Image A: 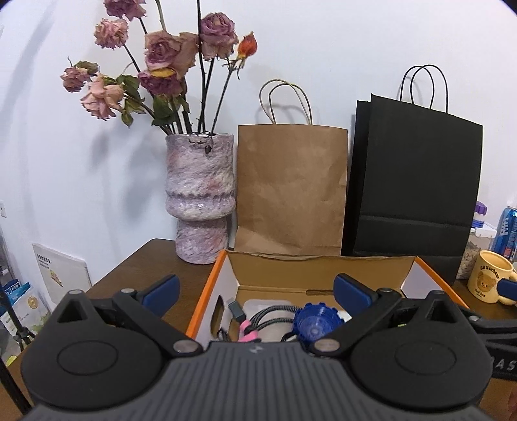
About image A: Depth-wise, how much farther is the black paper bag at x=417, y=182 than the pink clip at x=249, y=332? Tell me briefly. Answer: The black paper bag at x=417, y=182 is 123 mm farther back.
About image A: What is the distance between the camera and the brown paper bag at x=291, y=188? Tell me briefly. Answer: 419 mm, roughly.
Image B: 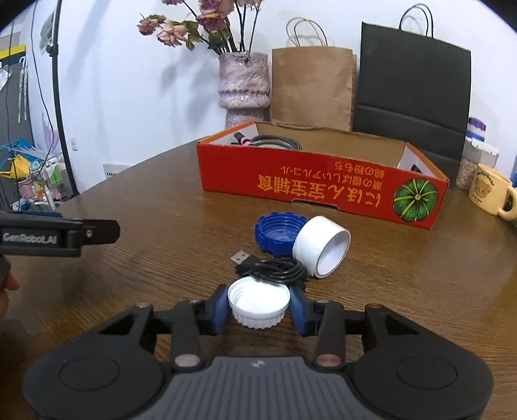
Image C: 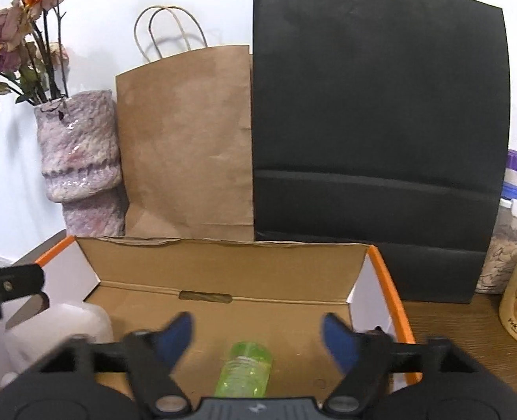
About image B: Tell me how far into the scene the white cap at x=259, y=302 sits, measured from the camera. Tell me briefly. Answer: Close to 126 mm.
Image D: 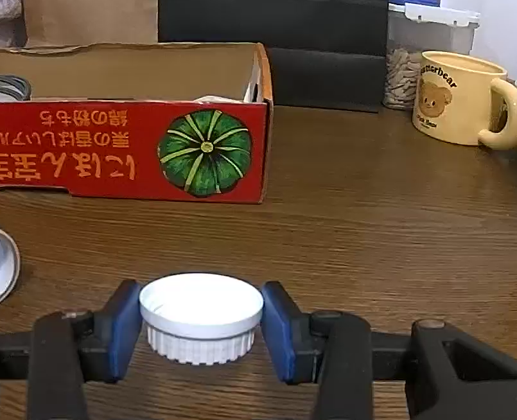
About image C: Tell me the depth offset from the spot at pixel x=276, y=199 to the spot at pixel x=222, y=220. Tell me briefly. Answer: Approximately 63 mm.
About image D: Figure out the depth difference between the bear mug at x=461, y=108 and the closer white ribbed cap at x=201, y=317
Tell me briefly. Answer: I'd say 303 mm.
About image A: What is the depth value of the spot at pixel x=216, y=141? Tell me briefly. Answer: Close to 373 mm.
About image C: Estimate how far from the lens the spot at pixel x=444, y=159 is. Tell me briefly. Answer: That's 225 mm.
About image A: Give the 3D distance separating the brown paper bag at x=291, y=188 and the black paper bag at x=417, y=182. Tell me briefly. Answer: It comes to 223 mm.
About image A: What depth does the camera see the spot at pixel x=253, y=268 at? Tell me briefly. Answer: I'd estimate 362 mm.
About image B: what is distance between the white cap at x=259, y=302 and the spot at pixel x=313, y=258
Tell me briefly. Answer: They're about 62 mm apart.
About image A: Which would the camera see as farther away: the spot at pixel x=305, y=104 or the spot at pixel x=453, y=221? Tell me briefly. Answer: The spot at pixel x=305, y=104.
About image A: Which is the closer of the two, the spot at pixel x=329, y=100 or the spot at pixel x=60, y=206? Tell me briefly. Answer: Pretty sure it's the spot at pixel x=329, y=100.
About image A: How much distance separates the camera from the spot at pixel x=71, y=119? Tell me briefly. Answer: 518 mm.
